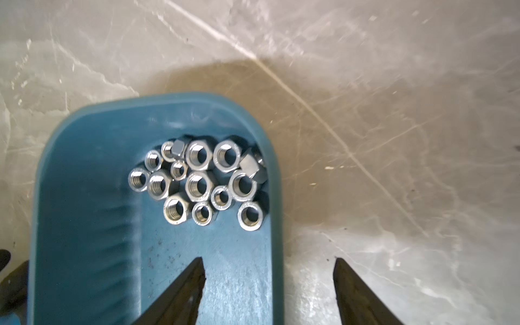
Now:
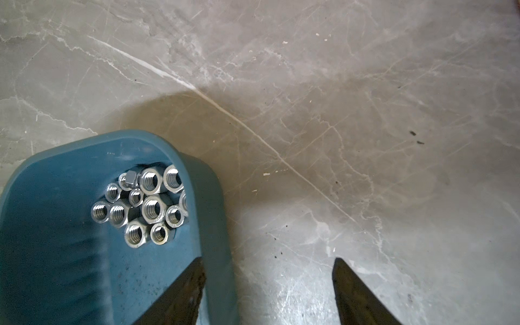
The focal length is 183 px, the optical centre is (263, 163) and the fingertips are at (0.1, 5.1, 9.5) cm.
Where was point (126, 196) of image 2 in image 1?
[167, 167]
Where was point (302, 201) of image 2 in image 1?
[368, 205]
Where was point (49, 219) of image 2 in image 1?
[87, 179]
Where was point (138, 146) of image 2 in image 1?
[195, 113]
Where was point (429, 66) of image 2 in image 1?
out of view
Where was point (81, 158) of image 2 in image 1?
[130, 118]
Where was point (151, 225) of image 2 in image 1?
[194, 203]
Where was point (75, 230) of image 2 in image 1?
[111, 195]
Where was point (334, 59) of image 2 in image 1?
[433, 46]
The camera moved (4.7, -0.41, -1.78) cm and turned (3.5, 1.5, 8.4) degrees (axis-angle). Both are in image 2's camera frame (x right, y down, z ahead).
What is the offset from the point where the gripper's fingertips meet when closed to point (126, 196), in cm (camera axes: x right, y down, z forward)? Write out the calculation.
Same point in image 1: (167, 167)
Lens distortion: small
Without the rotation = (167, 167) rotated by (-3.5, -1.5, -8.4) degrees = (163, 193)
Disparity in x = 163 - 126 = 37 px
Pixels from centre = 163 - 263 = -100 px
Depth = (focal length * move right - pixels from centre * move ahead) / disparity = (183 * 4.7 - (-100) * (-1.78)) / 37 = (860.1 - 178) / 37 = 682.1 / 37 = 18.4 cm
Right of the camera = (x - centre x) * depth / focal length = (126 - 263) * 18.4 / 183 = -13.8 cm
Down from the camera = (y - centre y) * depth / focal length = (196 - 163) * 18.4 / 183 = 3.3 cm
From the fingertips = (right, down, depth) - fingertips = (-13.8, 3.3, 18.4) - (0.1, 5.1, 9.5) = (-13.9, -1.8, 8.9) cm
Between the fingers? no
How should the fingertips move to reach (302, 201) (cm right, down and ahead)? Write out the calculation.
Same point in image 1: (368, 205)
Lens distortion: small
Without the rotation = (368, 205) rotated by (-3.5, -1.5, -8.4) degrees = (369, 201)
Disparity in x = 369 - 302 = 67 px
Pixels from centre = 369 - 263 = 106 px
Depth = (focal length * move right - pixels from centre * move ahead) / disparity = (183 * 4.7 - 106 * (-1.78)) / 67 = (860.1 - (-188.68)) / 67 = 1048.78 / 67 = 15.7 cm
Right of the camera ~ 3.4 cm
Down from the camera ~ 3.1 cm
From the fingertips = (right, down, depth) - fingertips = (3.4, 3.1, 15.7) - (0.1, 5.1, 9.5) = (3.3, -2.0, 6.2) cm
Between the fingers? no
